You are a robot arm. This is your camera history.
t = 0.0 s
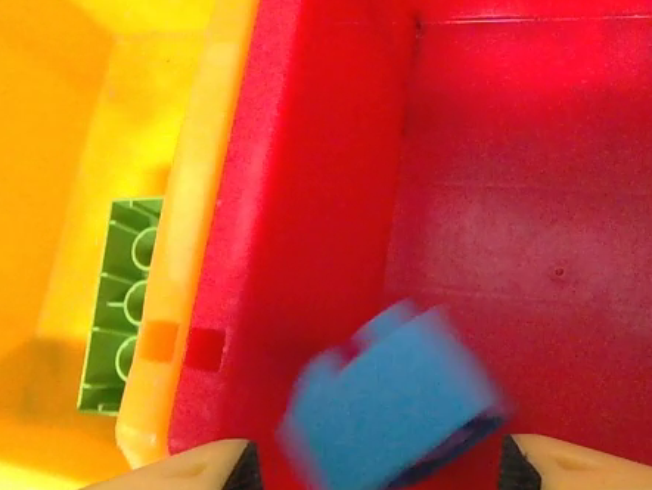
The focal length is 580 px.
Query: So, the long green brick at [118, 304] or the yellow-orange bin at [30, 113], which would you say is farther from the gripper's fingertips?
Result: the yellow-orange bin
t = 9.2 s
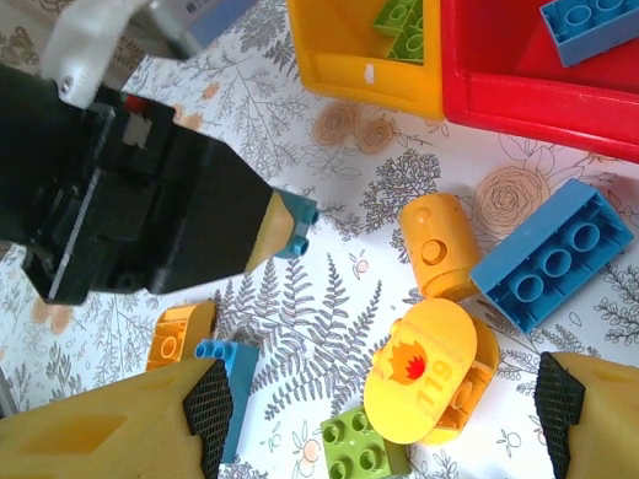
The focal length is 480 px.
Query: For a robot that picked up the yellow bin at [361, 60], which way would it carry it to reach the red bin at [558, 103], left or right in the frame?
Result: right
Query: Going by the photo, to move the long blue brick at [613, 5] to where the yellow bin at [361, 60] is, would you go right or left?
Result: left
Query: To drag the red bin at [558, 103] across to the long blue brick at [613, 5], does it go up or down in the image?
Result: up
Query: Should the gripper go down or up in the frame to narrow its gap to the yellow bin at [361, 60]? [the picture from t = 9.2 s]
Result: up
